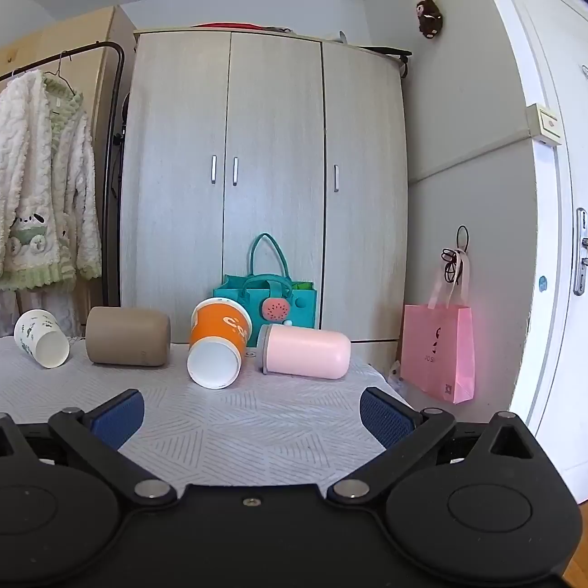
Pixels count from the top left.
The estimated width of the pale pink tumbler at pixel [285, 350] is 6.0 centimetres.
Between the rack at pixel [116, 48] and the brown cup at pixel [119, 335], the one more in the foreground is the brown cup.
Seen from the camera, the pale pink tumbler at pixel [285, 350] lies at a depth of 40.7 centimetres.
